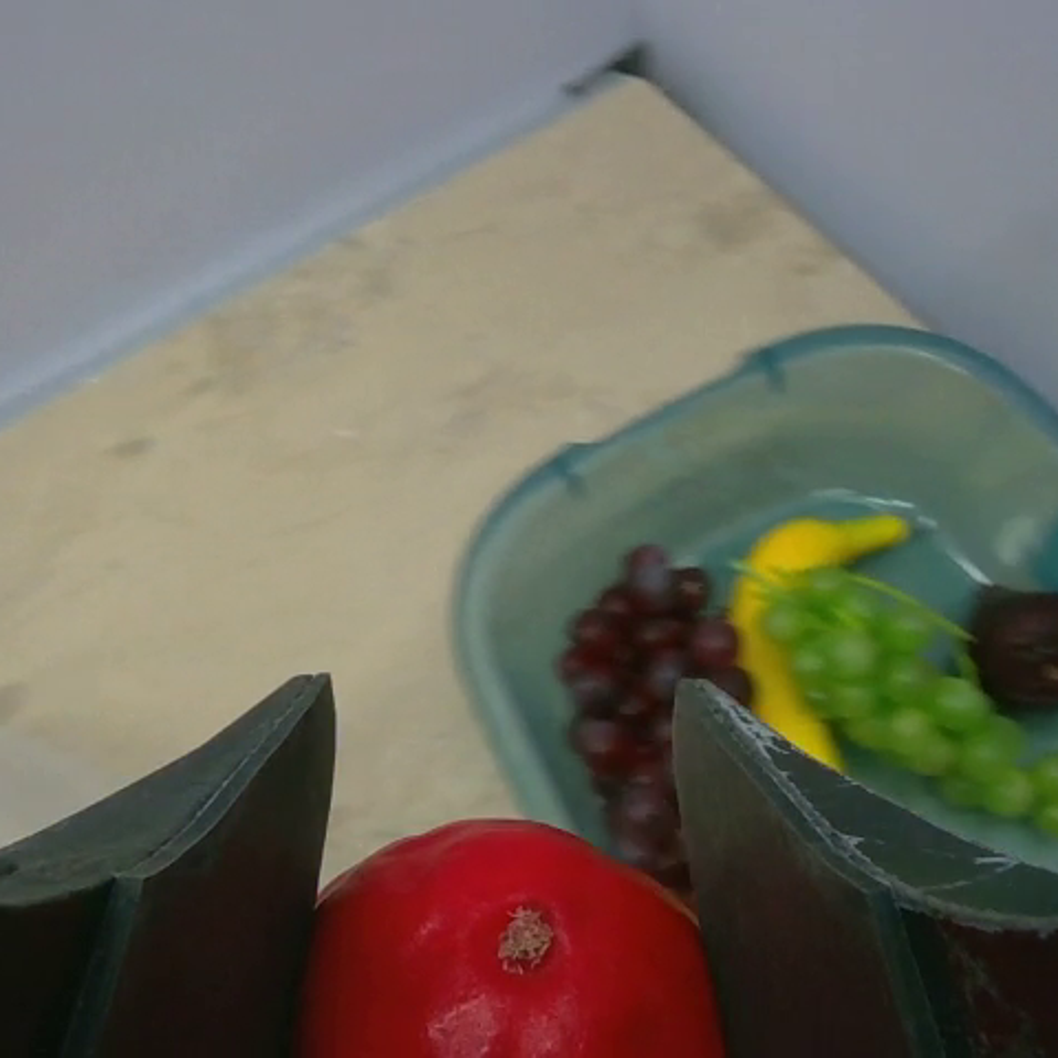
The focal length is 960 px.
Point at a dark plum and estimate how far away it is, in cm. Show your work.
Pixel: (1037, 649)
Edge pixels: (1037, 591), (1037, 713)
Apparent size = 713 - 591 = 122 px
Actual size ≈ 4.7 cm
Depth = focal length * actual size / apparent size = 960 * 4.7 / 122 = 37.0 cm
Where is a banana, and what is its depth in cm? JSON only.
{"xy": [794, 552], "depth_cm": 41.1}
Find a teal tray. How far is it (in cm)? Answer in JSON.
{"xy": [805, 364], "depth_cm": 40.3}
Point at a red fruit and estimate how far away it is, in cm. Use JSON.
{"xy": [512, 959], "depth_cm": 9.5}
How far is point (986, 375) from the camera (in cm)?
38.2
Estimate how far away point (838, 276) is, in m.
0.519
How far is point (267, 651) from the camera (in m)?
0.477
